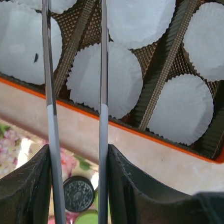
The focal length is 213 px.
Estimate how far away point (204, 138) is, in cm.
27.8
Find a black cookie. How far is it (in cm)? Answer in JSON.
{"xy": [78, 192], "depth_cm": 27.0}
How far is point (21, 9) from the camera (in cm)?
25.1
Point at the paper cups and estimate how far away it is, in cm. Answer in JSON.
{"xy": [123, 79], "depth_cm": 26.8}
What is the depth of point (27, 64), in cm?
25.8
